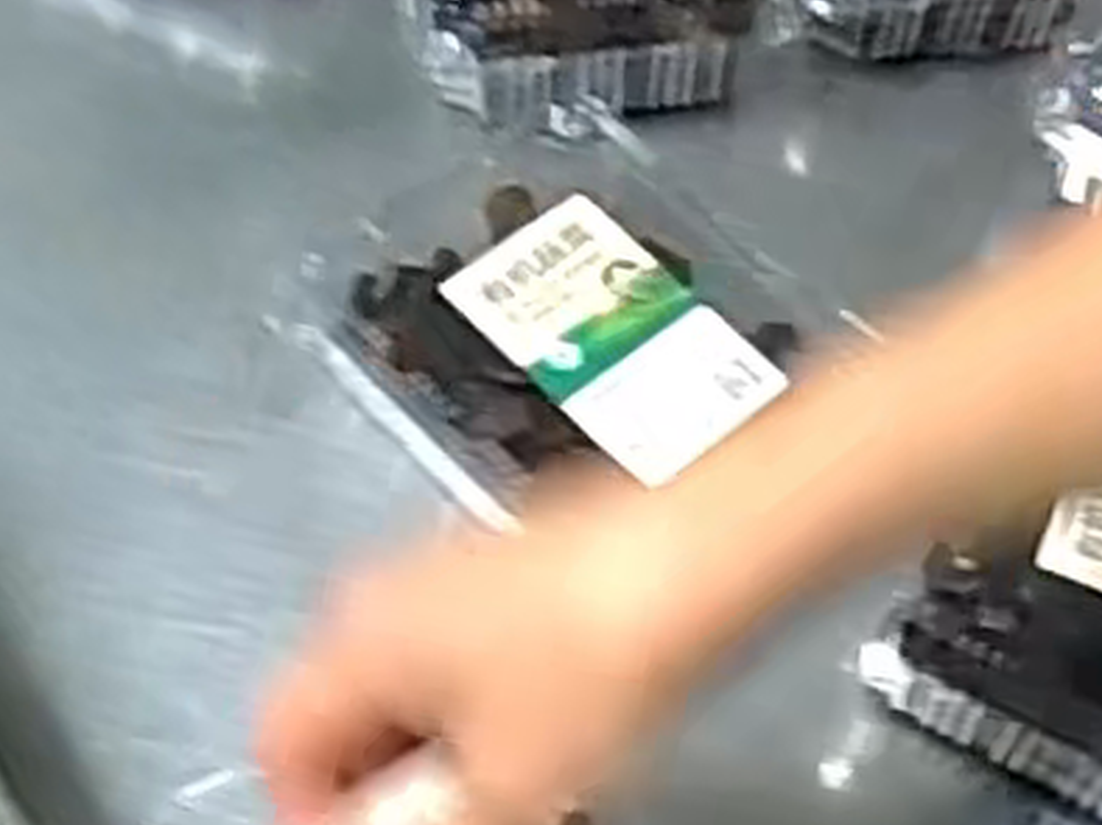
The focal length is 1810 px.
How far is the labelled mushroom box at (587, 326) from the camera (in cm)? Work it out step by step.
Opposite edges: (429, 182), (691, 459)
Actual span ≈ 11.8 cm
Apparent span = √((691 - 429)² + (459 - 182)²) = 381 px
Distance from the camera = focal length · actual span / apparent span = 1810 · 11.8 / 381 = 56.1 cm
